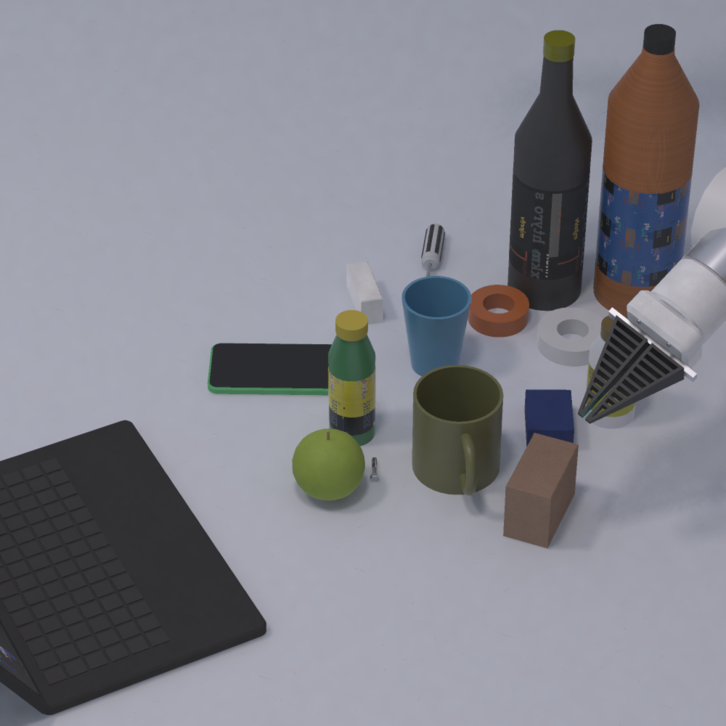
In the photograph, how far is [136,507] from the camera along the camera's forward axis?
7.105ft

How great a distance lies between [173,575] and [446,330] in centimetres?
37.5

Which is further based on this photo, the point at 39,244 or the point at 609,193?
the point at 39,244

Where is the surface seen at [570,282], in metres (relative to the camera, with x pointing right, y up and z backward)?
(0.210, 0.081, -2.390)

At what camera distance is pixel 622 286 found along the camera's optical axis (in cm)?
237.4

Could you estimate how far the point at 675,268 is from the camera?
2.080 meters

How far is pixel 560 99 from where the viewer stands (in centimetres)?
226.5

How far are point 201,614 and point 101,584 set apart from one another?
0.319 feet

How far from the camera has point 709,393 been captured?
7.560 ft

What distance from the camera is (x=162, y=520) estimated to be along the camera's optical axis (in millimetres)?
2152

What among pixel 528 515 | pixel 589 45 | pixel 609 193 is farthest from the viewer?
pixel 589 45

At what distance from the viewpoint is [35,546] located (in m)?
2.125

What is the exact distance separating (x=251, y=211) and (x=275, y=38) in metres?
0.346

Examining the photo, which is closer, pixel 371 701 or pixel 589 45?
pixel 371 701

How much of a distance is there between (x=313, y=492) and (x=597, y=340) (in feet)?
1.009

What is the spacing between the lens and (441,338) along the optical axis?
7.479 feet

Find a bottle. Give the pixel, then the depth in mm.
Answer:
(550, 186), 2303 mm

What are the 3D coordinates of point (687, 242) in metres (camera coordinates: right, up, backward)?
(0.342, 0.128, -2.491)
